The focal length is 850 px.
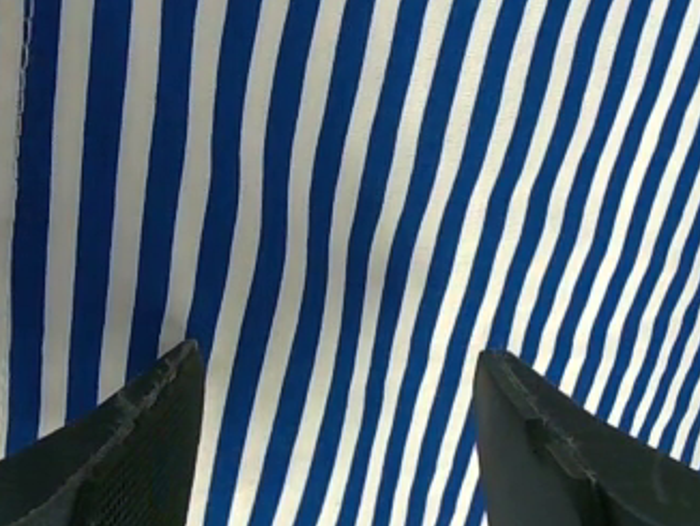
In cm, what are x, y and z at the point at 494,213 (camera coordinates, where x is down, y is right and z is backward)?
(-1.0, 2.9, -16.6)

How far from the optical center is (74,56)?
121 millimetres

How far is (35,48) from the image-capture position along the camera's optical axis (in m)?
0.118

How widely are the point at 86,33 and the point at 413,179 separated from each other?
2.46 inches

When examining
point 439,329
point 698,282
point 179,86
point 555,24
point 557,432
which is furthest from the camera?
point 698,282

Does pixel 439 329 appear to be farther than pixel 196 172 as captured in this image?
Yes

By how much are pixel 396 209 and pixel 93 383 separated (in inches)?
2.42

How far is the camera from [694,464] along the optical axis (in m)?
0.231

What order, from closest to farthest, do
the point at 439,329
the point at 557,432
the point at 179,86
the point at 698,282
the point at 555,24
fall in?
the point at 557,432 < the point at 179,86 < the point at 555,24 < the point at 439,329 < the point at 698,282

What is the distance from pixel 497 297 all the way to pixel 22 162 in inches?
3.80

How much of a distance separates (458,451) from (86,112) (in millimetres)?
113

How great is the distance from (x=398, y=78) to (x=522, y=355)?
0.241 feet

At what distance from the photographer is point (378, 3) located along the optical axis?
0.136 m

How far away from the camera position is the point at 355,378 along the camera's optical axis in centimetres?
16.9

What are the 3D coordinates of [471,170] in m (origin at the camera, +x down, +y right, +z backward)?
(-0.017, 0.023, -0.159)

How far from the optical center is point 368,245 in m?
0.157

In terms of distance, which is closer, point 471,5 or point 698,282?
point 471,5

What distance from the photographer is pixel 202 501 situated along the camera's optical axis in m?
0.167

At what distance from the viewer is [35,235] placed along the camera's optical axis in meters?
0.129

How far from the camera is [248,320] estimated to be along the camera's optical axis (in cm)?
15.2

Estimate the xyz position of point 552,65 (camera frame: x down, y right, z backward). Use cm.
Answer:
(-3.7, 3.8, -15.6)
